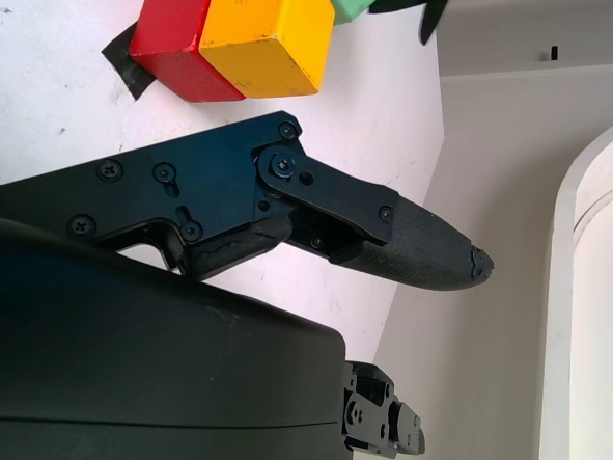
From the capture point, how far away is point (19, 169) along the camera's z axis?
18.0cm

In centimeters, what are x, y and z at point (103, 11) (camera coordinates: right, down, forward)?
(-10.2, -11.0, 20.5)

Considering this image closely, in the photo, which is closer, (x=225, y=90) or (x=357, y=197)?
(x=357, y=197)

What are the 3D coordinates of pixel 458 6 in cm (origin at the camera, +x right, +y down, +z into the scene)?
(63.4, -92.7, 167.6)

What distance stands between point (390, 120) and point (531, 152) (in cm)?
70.0

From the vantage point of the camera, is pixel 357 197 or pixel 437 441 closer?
pixel 357 197

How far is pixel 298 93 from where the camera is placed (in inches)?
8.67

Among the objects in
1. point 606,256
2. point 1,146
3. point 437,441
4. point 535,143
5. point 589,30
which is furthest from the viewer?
point 589,30

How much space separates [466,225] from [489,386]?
39.5 centimetres

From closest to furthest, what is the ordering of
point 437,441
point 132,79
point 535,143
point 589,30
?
point 132,79, point 437,441, point 535,143, point 589,30

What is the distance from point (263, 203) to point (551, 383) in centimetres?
67.9

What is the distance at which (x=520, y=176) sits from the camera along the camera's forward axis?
108.5 centimetres

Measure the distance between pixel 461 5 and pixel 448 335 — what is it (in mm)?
1449

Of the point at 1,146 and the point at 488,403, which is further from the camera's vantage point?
the point at 488,403

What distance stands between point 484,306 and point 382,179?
45.3cm

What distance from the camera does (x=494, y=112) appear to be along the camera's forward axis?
1258 millimetres

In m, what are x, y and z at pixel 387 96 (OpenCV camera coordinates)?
(0.122, -0.202, 0.614)

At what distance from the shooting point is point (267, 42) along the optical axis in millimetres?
180

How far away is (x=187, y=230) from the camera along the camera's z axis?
3.14 inches

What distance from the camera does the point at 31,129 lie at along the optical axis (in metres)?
0.182

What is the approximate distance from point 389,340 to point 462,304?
0.184m

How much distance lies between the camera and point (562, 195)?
0.794 metres

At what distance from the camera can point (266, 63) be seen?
0.197 meters
